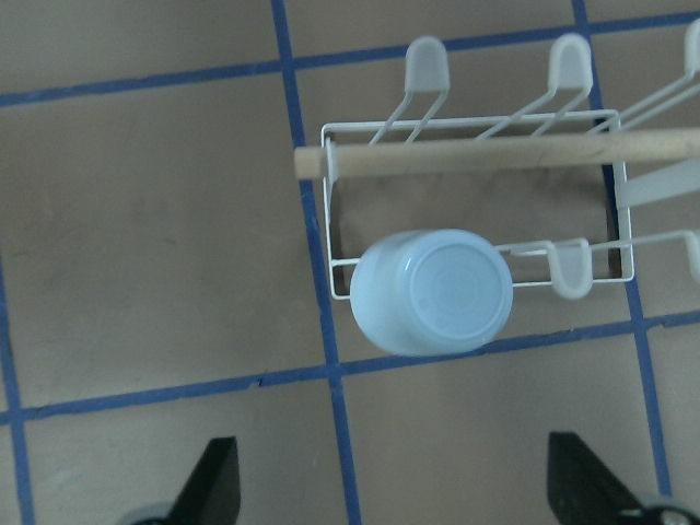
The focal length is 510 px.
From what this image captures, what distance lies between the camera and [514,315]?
15.36 inches

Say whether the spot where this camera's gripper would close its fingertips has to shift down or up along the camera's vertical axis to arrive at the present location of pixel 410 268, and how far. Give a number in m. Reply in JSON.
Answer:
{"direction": "up", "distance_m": 0.055}

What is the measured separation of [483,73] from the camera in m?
0.397

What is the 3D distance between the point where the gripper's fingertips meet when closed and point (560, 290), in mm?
119

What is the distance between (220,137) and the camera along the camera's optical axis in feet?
1.278

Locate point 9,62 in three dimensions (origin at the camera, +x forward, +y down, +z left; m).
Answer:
(0.387, -0.153, 0.263)

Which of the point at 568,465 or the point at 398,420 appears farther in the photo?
the point at 398,420

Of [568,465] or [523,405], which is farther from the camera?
[523,405]

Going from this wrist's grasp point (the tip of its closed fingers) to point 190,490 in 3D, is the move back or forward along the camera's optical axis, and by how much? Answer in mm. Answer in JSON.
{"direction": "back", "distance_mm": 43}

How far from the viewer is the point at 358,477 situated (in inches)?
15.03

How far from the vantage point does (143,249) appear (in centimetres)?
38.4

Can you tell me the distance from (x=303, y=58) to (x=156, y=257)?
190 millimetres

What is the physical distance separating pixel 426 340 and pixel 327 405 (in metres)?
0.178

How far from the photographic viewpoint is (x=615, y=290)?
0.393 m

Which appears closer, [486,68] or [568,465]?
[568,465]

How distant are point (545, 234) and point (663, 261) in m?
0.095

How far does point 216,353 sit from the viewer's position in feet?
1.255

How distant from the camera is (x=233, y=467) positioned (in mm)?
140

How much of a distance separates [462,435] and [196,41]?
36.4 centimetres

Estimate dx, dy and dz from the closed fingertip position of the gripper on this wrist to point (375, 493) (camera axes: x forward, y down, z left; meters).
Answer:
(0.221, 0.116, -0.006)

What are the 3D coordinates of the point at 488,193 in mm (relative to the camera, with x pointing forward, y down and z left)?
(393, -54, -105)

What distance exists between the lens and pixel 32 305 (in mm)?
380

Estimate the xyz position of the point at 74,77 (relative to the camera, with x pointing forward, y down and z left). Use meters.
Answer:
(0.388, -0.142, 0.212)

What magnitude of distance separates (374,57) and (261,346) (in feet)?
0.784

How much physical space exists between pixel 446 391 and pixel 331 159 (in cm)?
23.8
